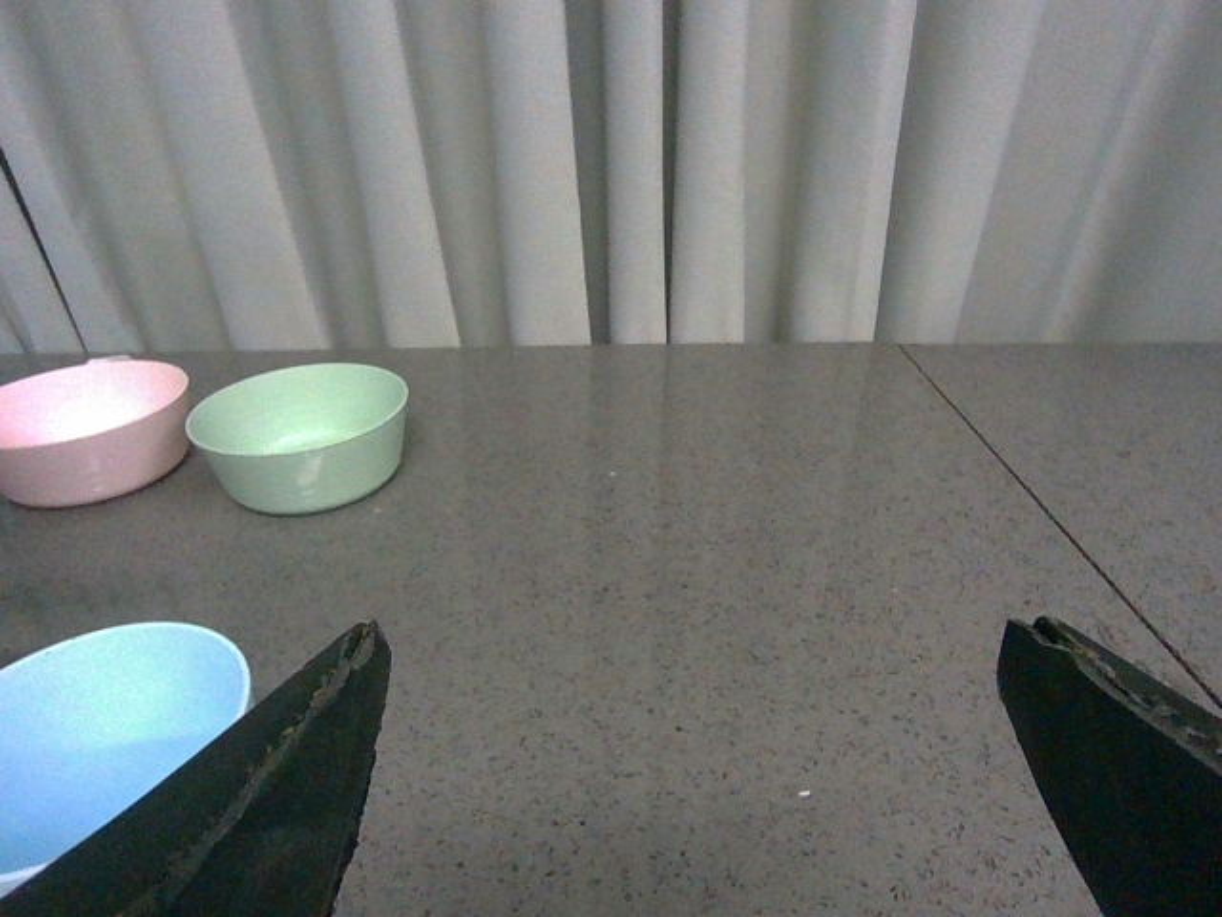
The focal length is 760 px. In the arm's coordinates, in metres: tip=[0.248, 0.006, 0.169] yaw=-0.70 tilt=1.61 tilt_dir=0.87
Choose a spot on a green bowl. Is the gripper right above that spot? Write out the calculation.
Green bowl: at (264, 457)
Going straight down, the gripper lands: below the picture
Gap right in the picture ~ -0.183 m
Gap up in the picture ~ 0.253 m
Picture right, in the arm's axes = (cos(yaw), sin(yaw)) = (cos(-0.70), sin(-0.70)) = (0.765, -0.644)
Picture up, in the arm's axes = (-sin(yaw), cos(yaw)) = (0.644, 0.765)
Move = gap right * picture right + gap up * picture up = -0.183 * (0.765, -0.644) + 0.253 * (0.644, 0.765) = (0.023, 0.311) m
Target = tip + move = (0.248, 0.006) + (0.023, 0.311) = (0.271, 0.317) m
Length of the move = sqrt(0.023**2 + 0.311**2) = 0.312 m
Lined up (within 0.02 m)? 0.312 >= 0.02, so no
